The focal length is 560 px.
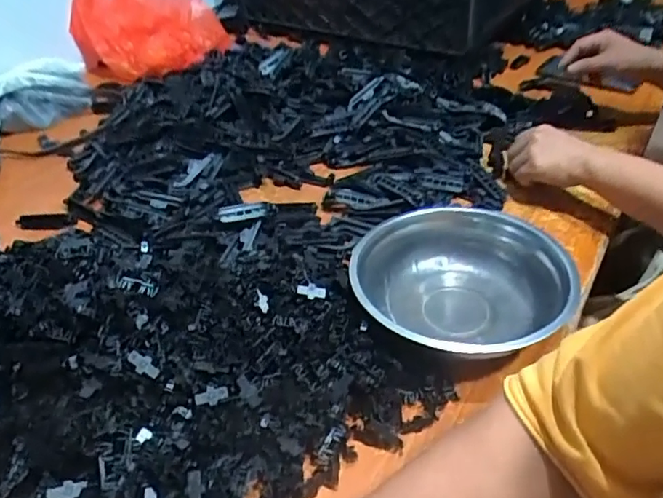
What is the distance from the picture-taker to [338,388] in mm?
459

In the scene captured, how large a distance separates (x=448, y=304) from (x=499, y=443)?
25.2 centimetres

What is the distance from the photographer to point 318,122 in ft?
2.708

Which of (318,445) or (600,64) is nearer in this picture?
(318,445)

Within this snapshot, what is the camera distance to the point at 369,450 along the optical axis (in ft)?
1.478

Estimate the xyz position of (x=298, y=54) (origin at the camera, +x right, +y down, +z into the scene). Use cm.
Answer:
(-5.5, -32.0, 92.3)

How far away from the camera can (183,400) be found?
43.8 cm

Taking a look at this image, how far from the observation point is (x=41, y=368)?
0.424 meters

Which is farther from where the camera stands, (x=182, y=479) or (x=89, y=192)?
(x=89, y=192)

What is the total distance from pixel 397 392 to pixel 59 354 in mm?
267

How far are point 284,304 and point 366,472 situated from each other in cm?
15.9

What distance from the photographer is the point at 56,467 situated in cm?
39.9

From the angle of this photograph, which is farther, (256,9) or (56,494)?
(256,9)

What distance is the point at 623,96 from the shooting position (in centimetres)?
97.3

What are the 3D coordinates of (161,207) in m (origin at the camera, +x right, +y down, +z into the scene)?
(-0.214, -0.052, 0.705)

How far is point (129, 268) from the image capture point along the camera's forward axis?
0.516 meters

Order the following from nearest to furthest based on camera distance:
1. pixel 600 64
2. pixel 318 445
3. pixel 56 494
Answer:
pixel 56 494 → pixel 318 445 → pixel 600 64

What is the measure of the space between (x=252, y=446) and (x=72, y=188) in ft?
1.739

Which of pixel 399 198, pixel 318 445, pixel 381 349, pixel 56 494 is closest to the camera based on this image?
pixel 56 494

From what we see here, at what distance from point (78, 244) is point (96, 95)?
582 mm

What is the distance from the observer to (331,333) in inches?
19.68

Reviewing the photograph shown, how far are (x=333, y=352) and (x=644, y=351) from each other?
10.01 inches

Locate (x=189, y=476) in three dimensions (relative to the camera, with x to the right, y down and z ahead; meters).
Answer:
(-0.100, 0.160, 0.399)
